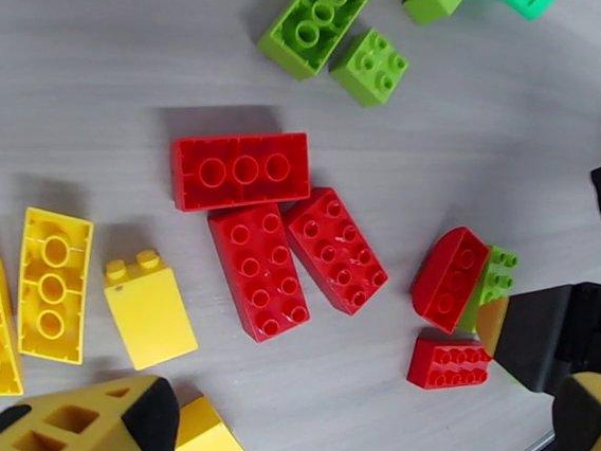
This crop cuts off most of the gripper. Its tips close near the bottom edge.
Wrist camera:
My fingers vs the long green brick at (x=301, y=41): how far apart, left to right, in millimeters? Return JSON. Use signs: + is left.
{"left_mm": 27}
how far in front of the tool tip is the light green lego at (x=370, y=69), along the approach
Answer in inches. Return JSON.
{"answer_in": 7.2}
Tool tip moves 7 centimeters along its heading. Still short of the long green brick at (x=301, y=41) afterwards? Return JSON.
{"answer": true}
